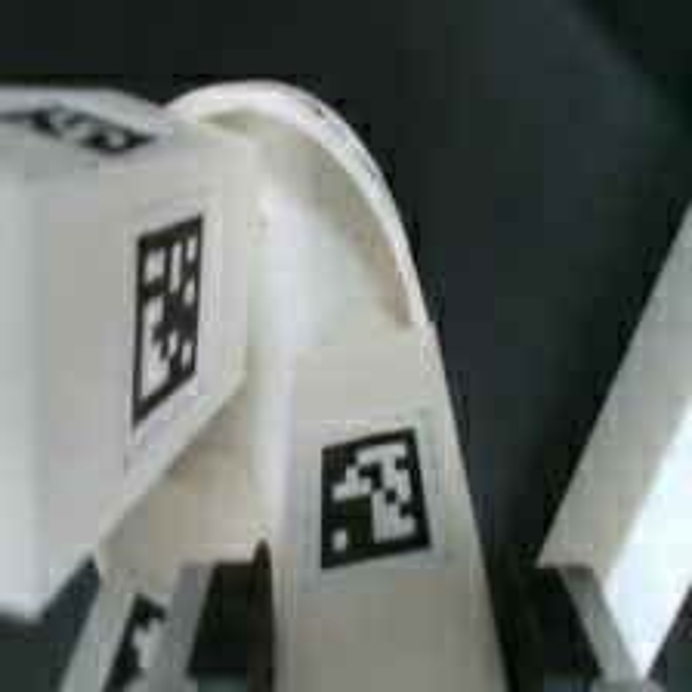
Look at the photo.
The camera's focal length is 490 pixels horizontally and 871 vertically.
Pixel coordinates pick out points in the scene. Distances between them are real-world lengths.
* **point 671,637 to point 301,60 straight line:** 0.166 m.
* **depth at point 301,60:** 0.143 m.
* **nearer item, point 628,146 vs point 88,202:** Point 88,202.
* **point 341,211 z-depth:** 0.149 m.
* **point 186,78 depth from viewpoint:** 0.146 m.
